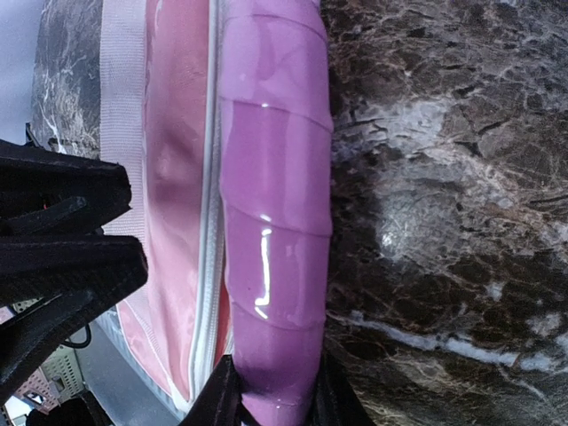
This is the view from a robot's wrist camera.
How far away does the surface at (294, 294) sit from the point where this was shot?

Around 67 millimeters

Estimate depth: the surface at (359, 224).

Around 89 millimeters

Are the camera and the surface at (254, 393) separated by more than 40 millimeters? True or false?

True

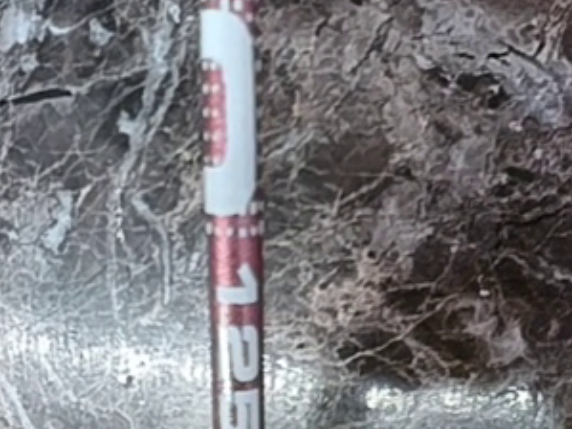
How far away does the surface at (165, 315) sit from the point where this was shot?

Around 152 millimeters

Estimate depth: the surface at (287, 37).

Around 135 millimeters

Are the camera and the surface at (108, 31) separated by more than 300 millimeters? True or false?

False

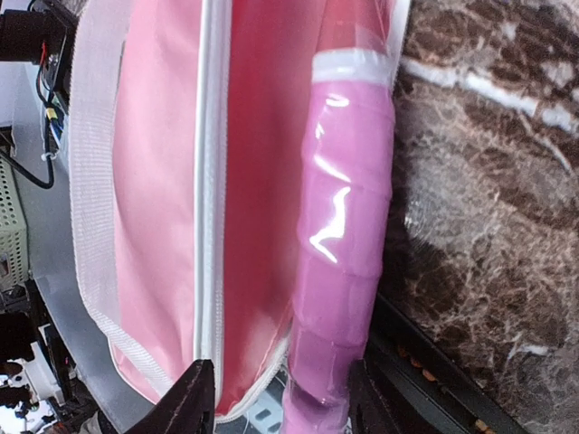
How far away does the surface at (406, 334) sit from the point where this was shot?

Around 104 millimeters

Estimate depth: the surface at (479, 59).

Around 73 millimeters

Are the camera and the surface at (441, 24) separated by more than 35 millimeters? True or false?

True

